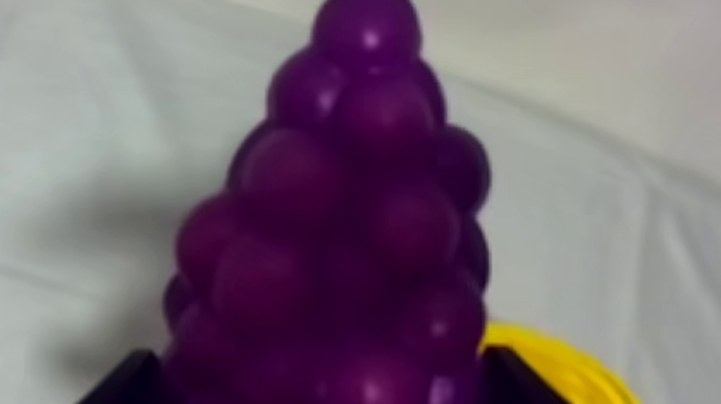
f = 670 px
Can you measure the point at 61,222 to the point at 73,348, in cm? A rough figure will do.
I'd say 7 cm.

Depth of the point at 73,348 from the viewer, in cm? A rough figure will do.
Close to 32 cm.

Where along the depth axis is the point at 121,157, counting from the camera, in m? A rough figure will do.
About 0.36 m from the camera.

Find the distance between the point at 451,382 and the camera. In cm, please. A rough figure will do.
Its depth is about 11 cm.

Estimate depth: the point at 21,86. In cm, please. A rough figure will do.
35 cm, roughly.

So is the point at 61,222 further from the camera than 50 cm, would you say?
no

